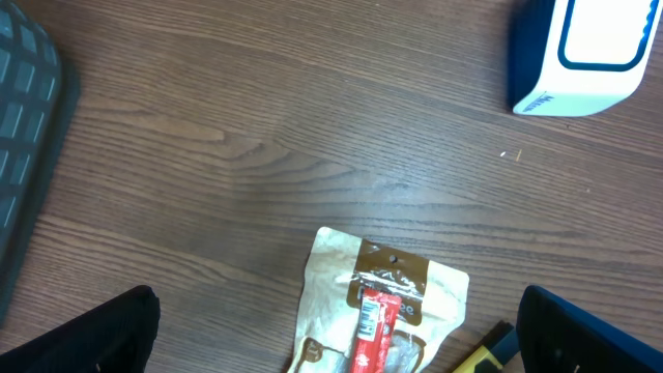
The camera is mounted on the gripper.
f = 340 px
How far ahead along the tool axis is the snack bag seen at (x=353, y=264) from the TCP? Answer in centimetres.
Counting only the direction the gripper points, the snack bag seen at (x=353, y=264) is ahead of the jaw tips by 18.3 centimeters.
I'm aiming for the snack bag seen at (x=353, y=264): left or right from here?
In this image, the snack bag seen at (x=353, y=264) sits on the gripper's right.
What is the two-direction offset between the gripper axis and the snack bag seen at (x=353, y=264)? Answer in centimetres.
The sideways and vertical offset from the gripper's axis to the snack bag seen at (x=353, y=264) is 1.9 centimeters to the right and 13.3 centimeters down.
